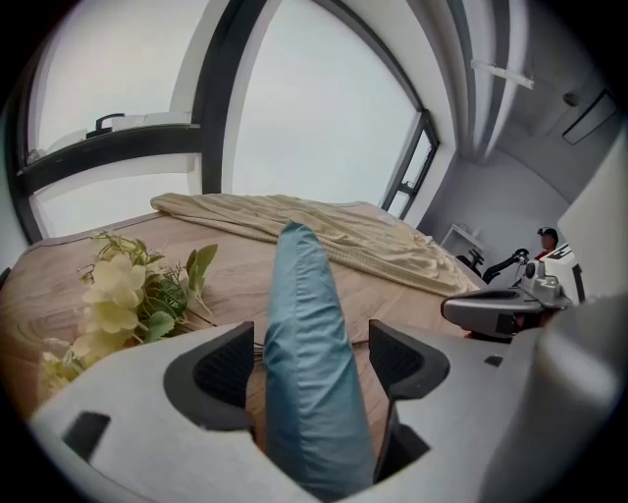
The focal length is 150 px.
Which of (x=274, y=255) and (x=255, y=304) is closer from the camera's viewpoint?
(x=255, y=304)

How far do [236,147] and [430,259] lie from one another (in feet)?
2.71

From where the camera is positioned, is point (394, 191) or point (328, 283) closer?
point (328, 283)

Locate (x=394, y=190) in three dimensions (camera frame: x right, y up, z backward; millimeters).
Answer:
(908, 668, -1470)

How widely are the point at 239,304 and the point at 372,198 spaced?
1589 mm

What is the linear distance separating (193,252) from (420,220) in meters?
2.74

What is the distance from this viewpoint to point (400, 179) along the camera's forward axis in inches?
55.22

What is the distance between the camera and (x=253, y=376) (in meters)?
0.10

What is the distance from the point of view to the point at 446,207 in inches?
87.30

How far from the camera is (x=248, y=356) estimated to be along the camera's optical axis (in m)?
0.07

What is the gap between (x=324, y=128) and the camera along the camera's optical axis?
68.3 centimetres

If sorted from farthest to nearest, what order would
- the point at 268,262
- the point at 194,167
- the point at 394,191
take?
the point at 394,191 > the point at 194,167 > the point at 268,262

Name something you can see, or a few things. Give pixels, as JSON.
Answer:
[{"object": "umbrella", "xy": [299, 334]}]

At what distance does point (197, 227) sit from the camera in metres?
0.23

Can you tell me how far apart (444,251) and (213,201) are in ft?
2.56

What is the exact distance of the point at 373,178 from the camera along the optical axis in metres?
1.24

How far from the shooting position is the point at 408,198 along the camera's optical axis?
2099mm

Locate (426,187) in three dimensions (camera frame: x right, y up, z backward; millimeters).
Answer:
(1740, 970, -1867)
